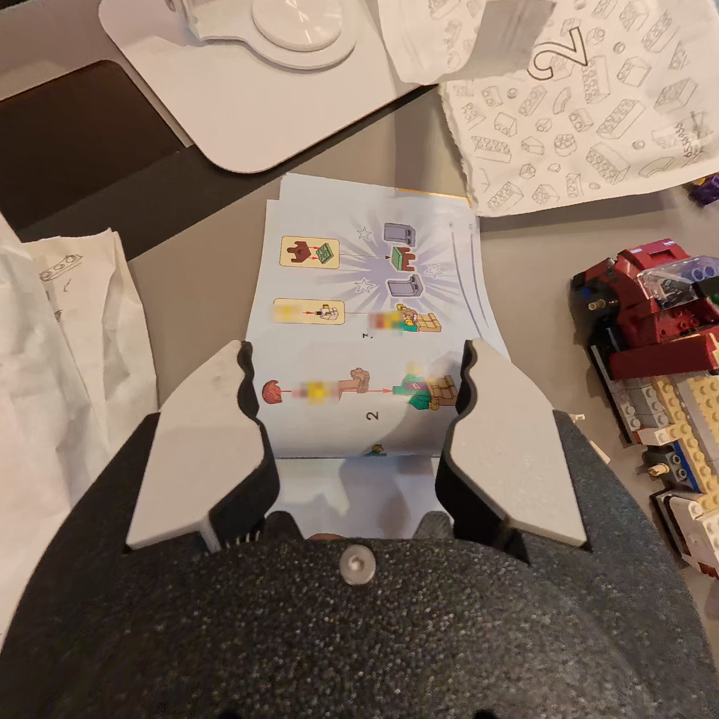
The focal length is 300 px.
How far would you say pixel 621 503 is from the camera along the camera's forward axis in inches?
2.47

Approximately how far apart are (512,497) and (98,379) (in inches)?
6.08

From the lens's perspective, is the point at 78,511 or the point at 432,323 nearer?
the point at 78,511

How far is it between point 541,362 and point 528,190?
0.392 feet

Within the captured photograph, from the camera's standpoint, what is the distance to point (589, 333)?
0.20 meters

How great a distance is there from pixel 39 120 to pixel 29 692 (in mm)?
281

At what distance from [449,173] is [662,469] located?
9.04 inches

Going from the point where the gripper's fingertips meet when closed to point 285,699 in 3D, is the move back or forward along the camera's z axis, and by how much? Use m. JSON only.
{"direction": "back", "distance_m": 0.107}

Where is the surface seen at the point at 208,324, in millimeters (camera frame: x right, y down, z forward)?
(-87, -20, 173)

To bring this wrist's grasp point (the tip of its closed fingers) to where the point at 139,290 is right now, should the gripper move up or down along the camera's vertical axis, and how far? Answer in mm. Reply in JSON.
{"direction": "up", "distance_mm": 30}

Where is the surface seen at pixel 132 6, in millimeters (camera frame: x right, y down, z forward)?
(-152, -236, 202)

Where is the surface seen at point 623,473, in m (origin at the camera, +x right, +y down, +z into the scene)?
(0.162, 0.070, 0.185)

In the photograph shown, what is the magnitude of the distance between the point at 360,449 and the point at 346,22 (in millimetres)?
295

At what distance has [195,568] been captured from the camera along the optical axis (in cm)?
4.9

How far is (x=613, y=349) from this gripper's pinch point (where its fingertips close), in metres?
0.17

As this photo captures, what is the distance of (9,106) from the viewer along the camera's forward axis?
0.600 ft

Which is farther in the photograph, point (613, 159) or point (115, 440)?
point (613, 159)

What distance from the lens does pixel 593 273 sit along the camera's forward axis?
19.0cm

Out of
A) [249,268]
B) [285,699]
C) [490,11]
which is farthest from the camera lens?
[249,268]

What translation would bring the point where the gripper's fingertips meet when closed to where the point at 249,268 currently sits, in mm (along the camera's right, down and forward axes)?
(-66, -45, 38)

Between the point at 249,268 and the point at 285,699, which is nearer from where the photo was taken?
the point at 285,699

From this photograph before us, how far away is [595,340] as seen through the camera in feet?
0.64

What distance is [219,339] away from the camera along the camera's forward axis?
172 millimetres

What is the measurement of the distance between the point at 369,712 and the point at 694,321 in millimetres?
253

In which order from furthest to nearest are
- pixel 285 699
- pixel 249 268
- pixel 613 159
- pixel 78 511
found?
pixel 613 159 > pixel 249 268 > pixel 78 511 > pixel 285 699

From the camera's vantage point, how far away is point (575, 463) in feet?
0.23

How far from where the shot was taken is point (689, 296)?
162 millimetres
